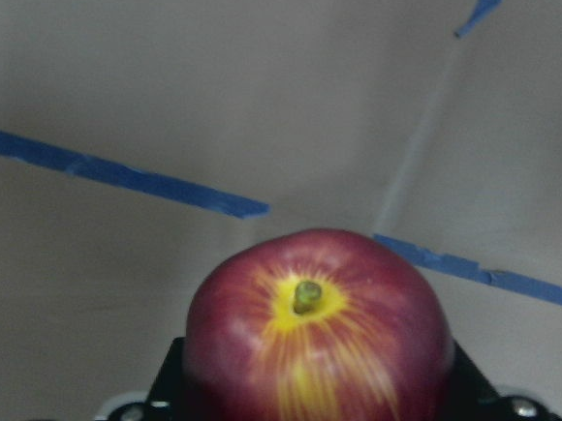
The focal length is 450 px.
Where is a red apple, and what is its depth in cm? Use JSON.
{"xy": [315, 326], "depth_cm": 12.5}
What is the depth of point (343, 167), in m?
0.18
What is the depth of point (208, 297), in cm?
13.9
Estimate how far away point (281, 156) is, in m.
0.17
